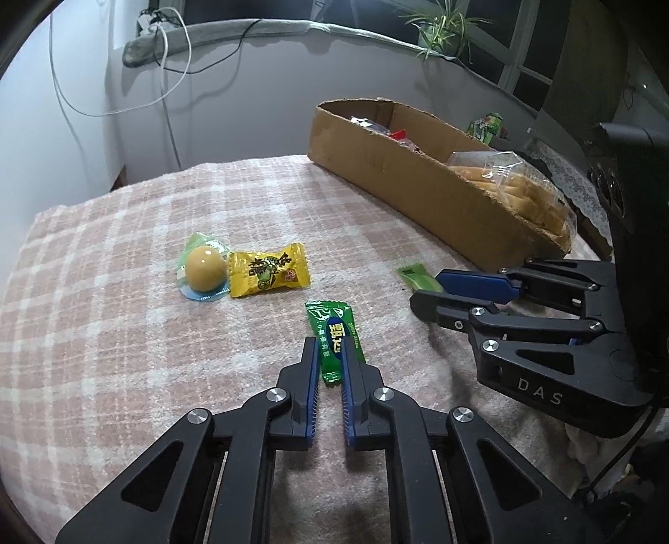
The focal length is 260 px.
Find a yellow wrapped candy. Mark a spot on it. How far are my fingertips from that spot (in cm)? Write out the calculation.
Where the fingertips would meet: at (329, 345), depth ≈ 13.1 cm
Yellow wrapped candy: at (270, 270), depth ≈ 14.0 cm
Ahead = object depth − fingertip depth = 14.0 − 13.1 = 0.9 cm
Right of the fingertips ≈ -3.3 cm
Down from the fingertips ≈ -3.9 cm
Distance = √(ahead² + right² + down²) = √(0.9² + (-3.3)² + (-3.9)²) = 5.2 cm
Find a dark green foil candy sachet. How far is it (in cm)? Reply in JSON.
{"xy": [335, 339], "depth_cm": 12.3}
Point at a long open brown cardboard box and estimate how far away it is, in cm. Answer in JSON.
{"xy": [422, 197], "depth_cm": 18.1}
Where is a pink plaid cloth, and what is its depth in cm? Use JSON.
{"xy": [126, 327], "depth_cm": 11.1}
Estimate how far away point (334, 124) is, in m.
0.190
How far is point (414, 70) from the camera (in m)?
0.510
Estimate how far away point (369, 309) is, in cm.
14.6
